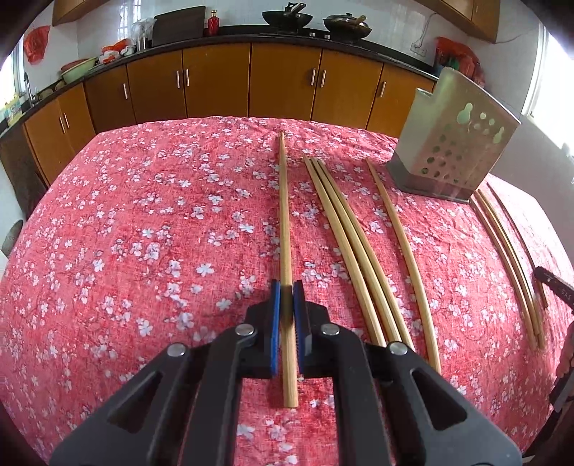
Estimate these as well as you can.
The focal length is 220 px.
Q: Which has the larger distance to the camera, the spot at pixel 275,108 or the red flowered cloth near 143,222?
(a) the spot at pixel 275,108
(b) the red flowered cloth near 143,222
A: a
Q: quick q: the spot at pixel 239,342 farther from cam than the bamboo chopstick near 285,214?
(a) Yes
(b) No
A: b
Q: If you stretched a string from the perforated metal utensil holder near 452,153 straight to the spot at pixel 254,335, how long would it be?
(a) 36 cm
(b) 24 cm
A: b
